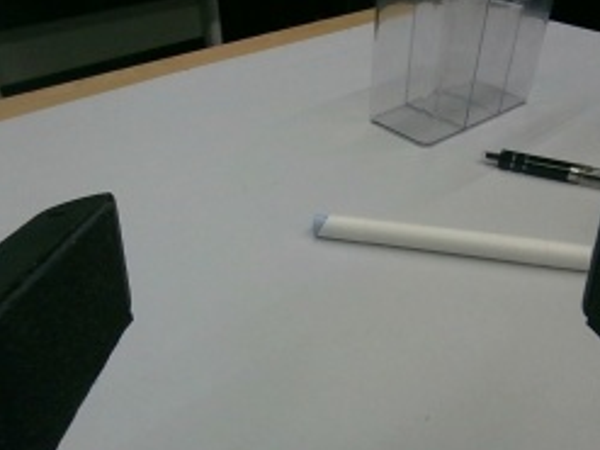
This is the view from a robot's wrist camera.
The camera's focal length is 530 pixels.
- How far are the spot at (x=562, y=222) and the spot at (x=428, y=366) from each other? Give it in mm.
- Around 137 millimeters.
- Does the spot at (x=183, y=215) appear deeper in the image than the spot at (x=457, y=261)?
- Yes.
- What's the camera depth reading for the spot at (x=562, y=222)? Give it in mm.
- Around 292 millimeters.
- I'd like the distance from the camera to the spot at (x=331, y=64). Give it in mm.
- Around 509 millimeters.
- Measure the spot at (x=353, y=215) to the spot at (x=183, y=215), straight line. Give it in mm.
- Around 99 millimeters.
